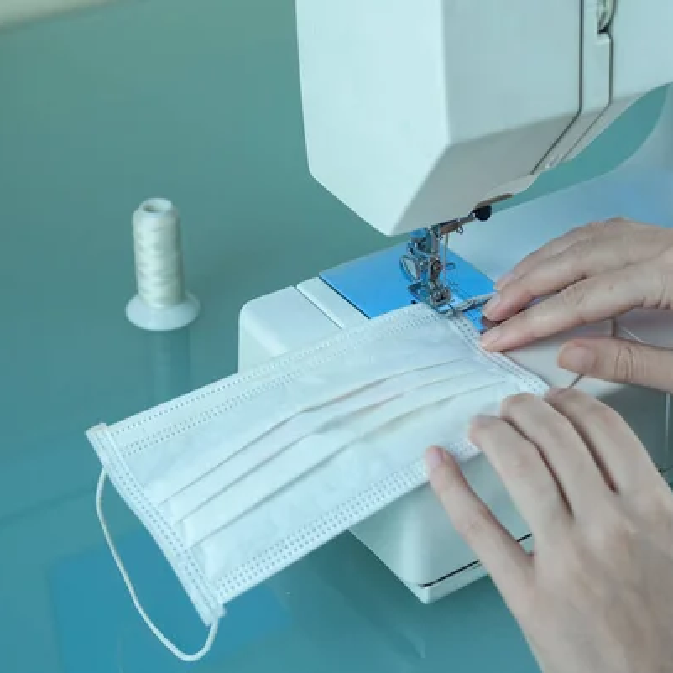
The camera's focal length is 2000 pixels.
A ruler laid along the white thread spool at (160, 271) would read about 6.0 cm.
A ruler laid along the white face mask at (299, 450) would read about 16.2 cm.
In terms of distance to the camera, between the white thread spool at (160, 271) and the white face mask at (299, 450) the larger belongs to the white thread spool.
